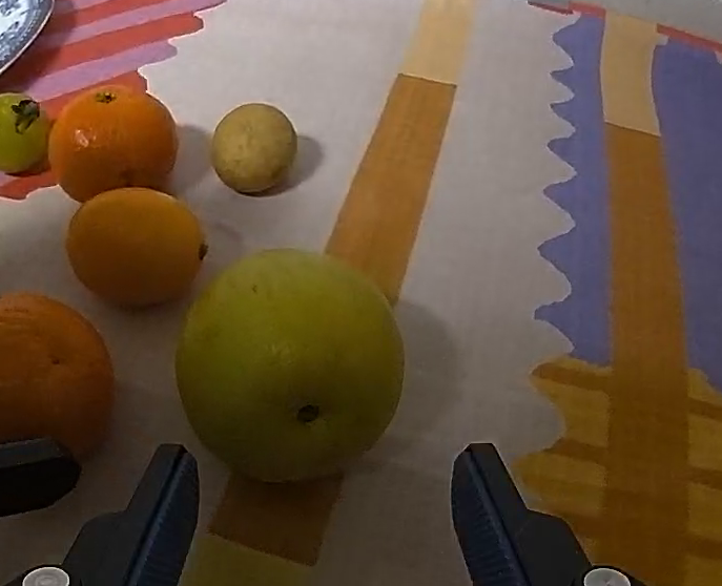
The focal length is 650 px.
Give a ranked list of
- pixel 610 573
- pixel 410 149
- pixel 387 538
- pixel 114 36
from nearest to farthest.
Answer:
pixel 610 573
pixel 387 538
pixel 410 149
pixel 114 36

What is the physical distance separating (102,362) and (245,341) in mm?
41

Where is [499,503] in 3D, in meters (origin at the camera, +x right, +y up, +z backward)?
(0.022, -0.033, -0.097)

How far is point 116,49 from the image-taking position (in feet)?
0.861

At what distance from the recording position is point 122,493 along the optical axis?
5.47 inches

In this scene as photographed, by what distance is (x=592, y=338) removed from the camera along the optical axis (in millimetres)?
175

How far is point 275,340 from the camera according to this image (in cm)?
11.6

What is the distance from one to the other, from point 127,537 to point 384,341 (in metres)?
0.060

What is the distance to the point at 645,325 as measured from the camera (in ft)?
0.587

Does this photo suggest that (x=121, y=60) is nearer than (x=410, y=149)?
No

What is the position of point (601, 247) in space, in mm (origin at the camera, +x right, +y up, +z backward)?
(77, 14, -198)

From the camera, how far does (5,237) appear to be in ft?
0.616

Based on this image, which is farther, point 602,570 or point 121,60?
point 121,60

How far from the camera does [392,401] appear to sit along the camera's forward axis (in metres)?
0.127

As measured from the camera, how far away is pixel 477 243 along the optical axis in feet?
0.644

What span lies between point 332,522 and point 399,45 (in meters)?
0.206

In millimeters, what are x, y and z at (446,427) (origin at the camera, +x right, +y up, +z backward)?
(21, -33, -156)

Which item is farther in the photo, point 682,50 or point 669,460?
point 682,50

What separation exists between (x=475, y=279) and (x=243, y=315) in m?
0.088

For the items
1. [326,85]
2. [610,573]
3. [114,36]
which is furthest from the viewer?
[114,36]

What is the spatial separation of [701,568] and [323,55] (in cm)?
23.3

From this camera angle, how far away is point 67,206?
19.8cm

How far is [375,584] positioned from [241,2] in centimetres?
26.3
